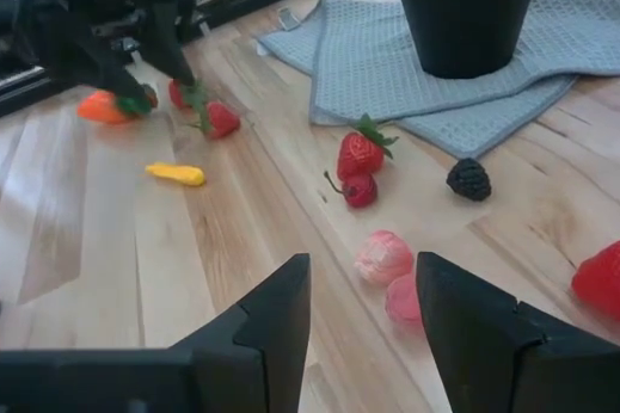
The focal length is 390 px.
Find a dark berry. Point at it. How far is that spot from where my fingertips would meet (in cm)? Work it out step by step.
Where the fingertips would meet: pixel (364, 266), depth ~ 10.9 cm
Dark berry: pixel (467, 180), depth ~ 23.4 cm
Forward = object depth - fingertip depth = 23.4 - 10.9 = 12.5 cm
Right of the fingertips ~ 7.4 cm
Down from the fingertips ~ -3.0 cm
Straight-line distance = sqrt(forward**2 + right**2 + down**2) = sqrt(12.5**2 + 7.4**2 + (-3.0)**2) = 14.8 cm
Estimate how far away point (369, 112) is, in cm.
32.9
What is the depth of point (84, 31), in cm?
29.7
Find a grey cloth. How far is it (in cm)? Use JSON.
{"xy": [603, 29], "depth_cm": 32.7}
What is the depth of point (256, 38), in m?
0.521
